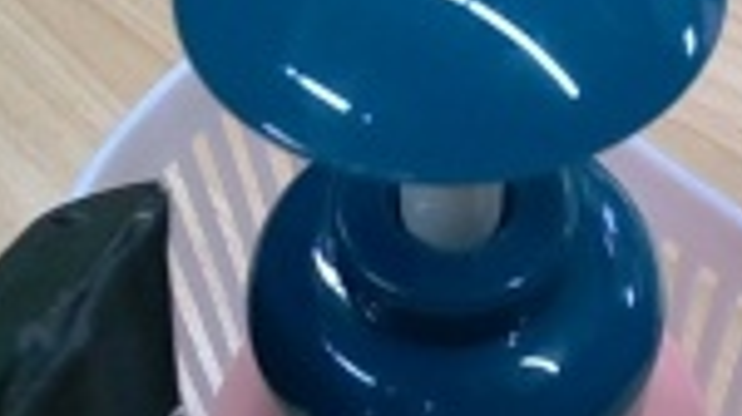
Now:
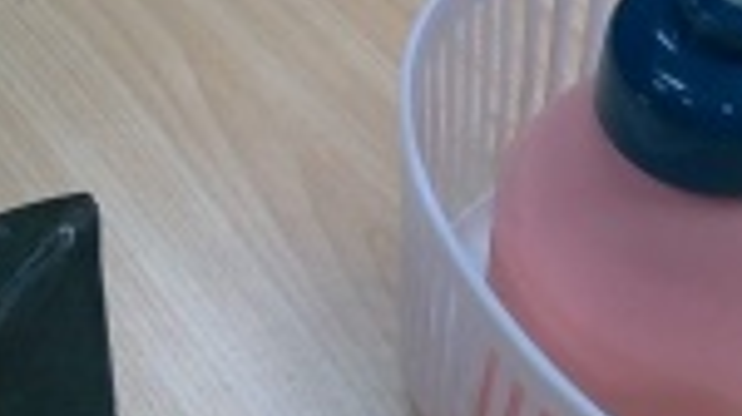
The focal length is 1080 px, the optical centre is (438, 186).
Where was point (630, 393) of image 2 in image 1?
out of view
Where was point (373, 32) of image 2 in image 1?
hidden
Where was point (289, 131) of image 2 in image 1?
hidden
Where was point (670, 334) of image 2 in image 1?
out of view
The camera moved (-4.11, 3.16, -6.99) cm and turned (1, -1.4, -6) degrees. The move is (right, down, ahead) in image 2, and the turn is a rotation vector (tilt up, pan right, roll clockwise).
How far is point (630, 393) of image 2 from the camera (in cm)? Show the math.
Same point in image 1: out of view, so can't triangulate
Depth ≈ 18.6 cm
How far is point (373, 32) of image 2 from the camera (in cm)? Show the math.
Same point in image 1: hidden, so can't triangulate
Depth ≈ 34.9 cm
